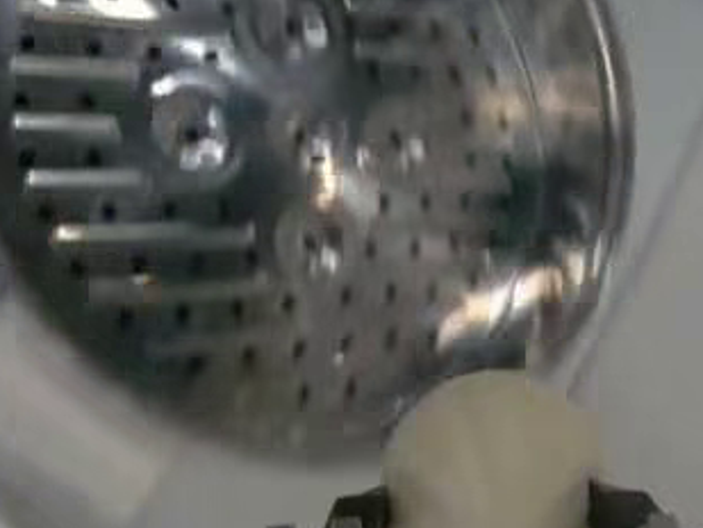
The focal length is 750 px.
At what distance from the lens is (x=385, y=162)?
392 millimetres

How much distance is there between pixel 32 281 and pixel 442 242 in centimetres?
19.2

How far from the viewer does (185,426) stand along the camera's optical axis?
0.936ft

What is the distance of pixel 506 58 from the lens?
40.6 centimetres

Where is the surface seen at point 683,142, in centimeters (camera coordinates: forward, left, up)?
(62.1, -28.5, 10.5)

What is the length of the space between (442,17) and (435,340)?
171 mm

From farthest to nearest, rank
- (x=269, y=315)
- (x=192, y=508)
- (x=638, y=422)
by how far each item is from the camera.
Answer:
(x=638, y=422), (x=192, y=508), (x=269, y=315)

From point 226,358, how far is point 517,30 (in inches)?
8.88

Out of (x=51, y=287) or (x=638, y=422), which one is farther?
(x=638, y=422)

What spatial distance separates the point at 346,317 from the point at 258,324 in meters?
0.044

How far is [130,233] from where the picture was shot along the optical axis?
1.133ft

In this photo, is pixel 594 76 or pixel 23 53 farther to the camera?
pixel 594 76

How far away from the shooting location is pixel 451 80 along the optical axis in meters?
0.406

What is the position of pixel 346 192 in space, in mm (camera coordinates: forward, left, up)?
(384, 1, 35)

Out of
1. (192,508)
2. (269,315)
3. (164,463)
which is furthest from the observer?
(192,508)

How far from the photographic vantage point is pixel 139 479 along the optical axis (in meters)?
0.284

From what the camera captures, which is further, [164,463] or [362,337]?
[362,337]

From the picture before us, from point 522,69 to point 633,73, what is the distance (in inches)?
10.12

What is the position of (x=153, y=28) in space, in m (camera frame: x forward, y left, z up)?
(0.357, 0.085, 0.103)

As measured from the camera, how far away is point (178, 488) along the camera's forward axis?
1.562ft

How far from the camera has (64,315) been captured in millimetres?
329

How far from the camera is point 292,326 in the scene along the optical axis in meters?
0.368

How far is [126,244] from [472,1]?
0.217 metres
